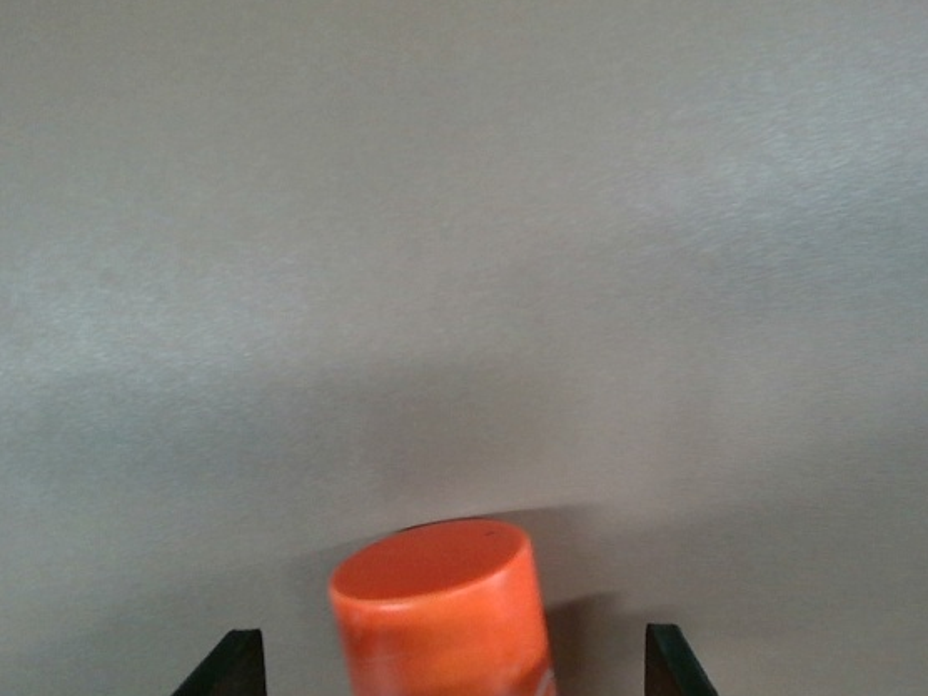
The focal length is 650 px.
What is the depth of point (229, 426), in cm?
16.5
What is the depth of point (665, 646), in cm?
13.8
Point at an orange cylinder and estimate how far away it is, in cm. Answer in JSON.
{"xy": [436, 603], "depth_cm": 12.8}
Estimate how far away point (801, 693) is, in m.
0.169
